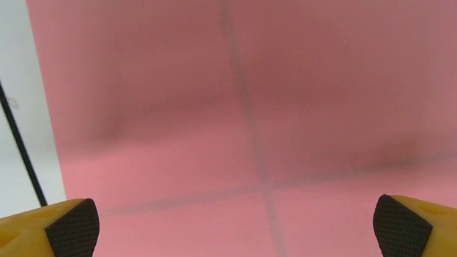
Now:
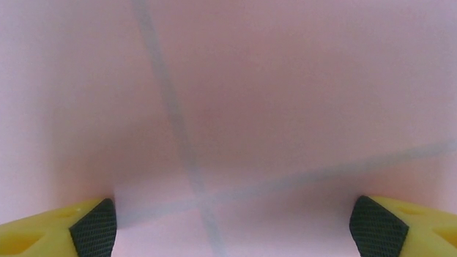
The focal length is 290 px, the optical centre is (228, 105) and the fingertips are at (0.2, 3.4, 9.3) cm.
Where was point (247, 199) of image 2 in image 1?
[302, 187]
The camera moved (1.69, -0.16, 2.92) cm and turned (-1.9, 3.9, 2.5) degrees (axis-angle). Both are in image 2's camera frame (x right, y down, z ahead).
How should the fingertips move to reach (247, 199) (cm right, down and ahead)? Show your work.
Same point in image 1: (302, 187)
Lens distortion: small
Without the rotation = (302, 187) rotated by (1.9, -3.9, -2.5) degrees = (284, 173)
Shift in x = 284 - 247 = 37 px
Pixels from centre = 284 - 228 = 56 px
Depth = (focal length × move right - pixels from centre × move ahead) / shift = (290 × 1.69 - 56 × 2.92) / 37 = (490.1 - 163.52) / 37 = 326.58 / 37 = 8.8 cm
Right of the camera = (x - centre x) × depth / focal length = (247 - 228) × 8.8 / 290 = 0.6 cm
Down from the camera = (y - centre y) × depth / focal length = (199 - 105) × 8.8 / 290 = 2.9 cm
From the fingertips = (right, down, depth) - fingertips = (0.6, 2.9, 8.8) - (0.2, 3.4, 9.3) = (0.4, -0.5, -0.5) cm
Between the fingers? yes
